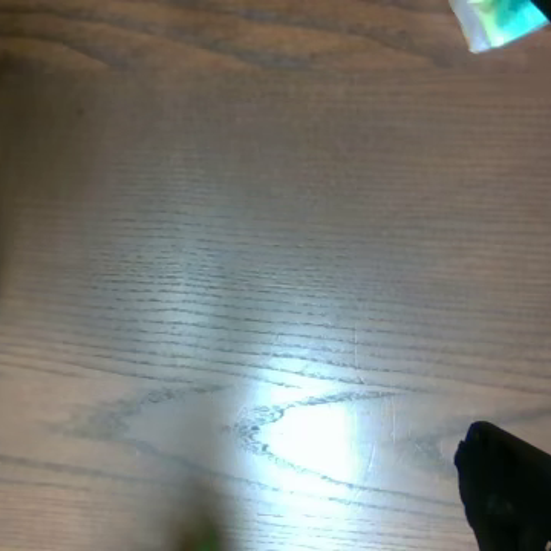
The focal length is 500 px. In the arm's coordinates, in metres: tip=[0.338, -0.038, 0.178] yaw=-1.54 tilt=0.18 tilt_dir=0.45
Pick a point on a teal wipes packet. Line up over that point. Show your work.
Teal wipes packet: at (490, 25)
Where the gripper would land: (237, 239)
Error right in the image ≈ 0.104 m
Error up in the image ≈ 0.103 m
Image right, in the arm's axes = (cos(yaw), sin(yaw)) = (cos(-1.54), sin(-1.54)) = (0.031, -1.000)
Image up, in the arm's axes = (-sin(yaw), cos(yaw)) = (1.000, 0.031)
Move = error right × image right + error up × image up = 0.104 × (0.031, -1.000) + 0.103 × (1.000, 0.031) = (0.106, -0.101) m
New position = tip + move = (0.338, -0.038) + (0.106, -0.101) = (0.444, -0.139) m
Distance to move = √(0.106² + (-0.101)²) = 0.146 m
Lined up to begin with (within 0.02 m)? 0.146 ≥ 0.02, so no
